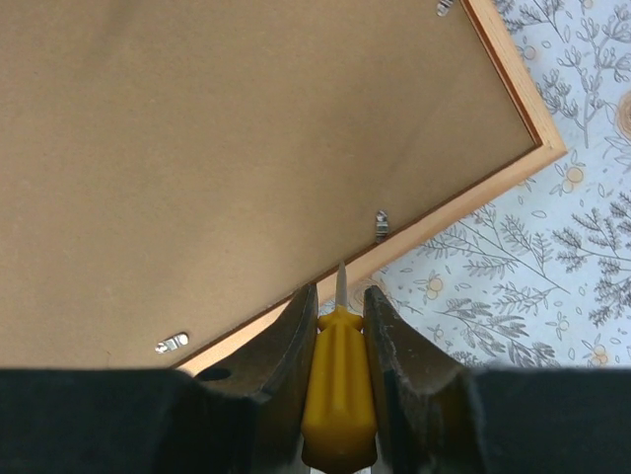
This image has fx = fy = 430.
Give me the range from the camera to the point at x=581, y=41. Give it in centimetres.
Depth: 29.2cm.
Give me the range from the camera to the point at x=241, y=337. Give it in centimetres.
Depth: 29.4cm.
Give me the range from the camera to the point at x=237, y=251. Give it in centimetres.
Depth: 29.4cm.
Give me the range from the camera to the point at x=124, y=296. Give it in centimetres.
Depth: 29.5cm.
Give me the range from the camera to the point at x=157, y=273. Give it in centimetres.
Depth: 29.4cm.
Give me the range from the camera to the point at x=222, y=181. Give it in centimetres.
Depth: 28.9cm.
